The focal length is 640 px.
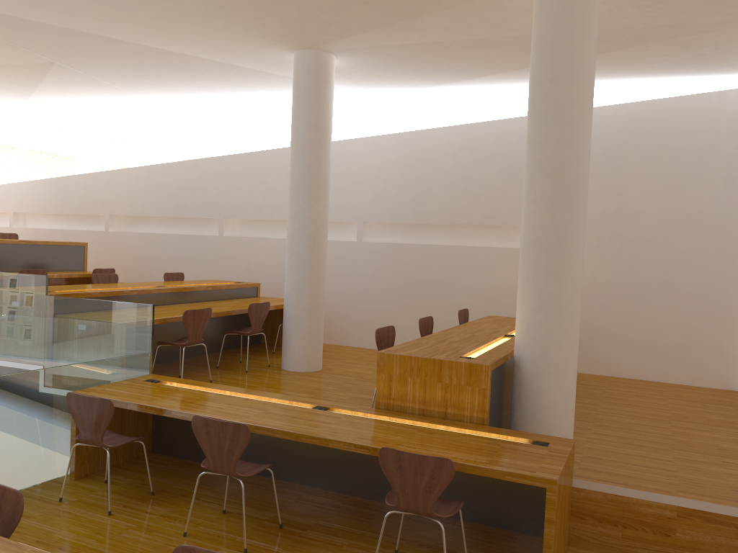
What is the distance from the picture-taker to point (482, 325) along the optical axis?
6.14 metres

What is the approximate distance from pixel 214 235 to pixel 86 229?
2.78 metres

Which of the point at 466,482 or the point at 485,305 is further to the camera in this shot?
the point at 485,305

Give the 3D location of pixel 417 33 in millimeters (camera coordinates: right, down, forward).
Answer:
(433, -2165, 5689)

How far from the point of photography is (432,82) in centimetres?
730

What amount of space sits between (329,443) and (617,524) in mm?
1710

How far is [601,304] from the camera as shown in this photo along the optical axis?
280 inches

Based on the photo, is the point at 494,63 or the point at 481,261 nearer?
the point at 494,63

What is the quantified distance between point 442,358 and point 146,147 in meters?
7.43

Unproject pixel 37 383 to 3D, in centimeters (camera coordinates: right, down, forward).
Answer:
(-217, 70, 418)

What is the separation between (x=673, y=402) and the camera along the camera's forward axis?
5.93 m

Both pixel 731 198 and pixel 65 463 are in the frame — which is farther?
pixel 731 198

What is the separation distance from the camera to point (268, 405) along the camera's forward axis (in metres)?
4.20

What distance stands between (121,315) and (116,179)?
5564 millimetres

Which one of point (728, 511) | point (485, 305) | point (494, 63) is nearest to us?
point (728, 511)

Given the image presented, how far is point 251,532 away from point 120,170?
769cm

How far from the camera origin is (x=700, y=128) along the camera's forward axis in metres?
6.69

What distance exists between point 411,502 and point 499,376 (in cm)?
142

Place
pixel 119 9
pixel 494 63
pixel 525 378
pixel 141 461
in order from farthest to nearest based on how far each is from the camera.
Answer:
pixel 494 63, pixel 119 9, pixel 141 461, pixel 525 378

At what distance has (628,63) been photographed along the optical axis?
6.19m

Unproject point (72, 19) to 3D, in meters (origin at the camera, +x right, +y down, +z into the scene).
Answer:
(-2.92, -2.54, 6.30)

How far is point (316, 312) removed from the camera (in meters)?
6.57

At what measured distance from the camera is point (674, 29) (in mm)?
5200
